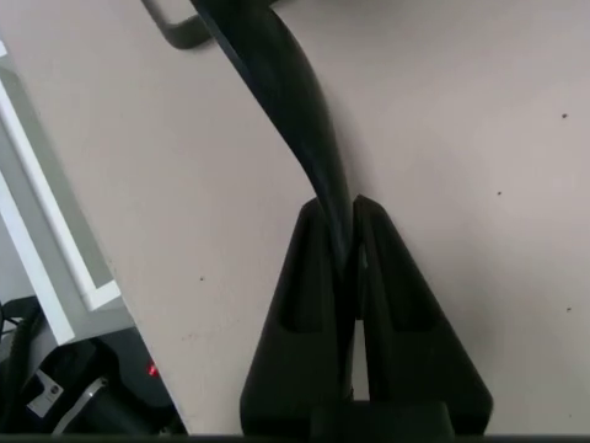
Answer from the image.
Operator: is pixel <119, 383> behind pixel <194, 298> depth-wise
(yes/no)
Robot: yes
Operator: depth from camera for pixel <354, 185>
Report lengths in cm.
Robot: 12.7 cm
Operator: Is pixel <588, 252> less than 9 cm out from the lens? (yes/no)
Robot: no
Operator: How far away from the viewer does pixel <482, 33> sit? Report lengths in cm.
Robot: 13.2 cm
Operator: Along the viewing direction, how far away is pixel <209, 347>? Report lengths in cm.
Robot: 12.2 cm
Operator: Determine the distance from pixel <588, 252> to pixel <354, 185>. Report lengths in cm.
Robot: 7.6 cm
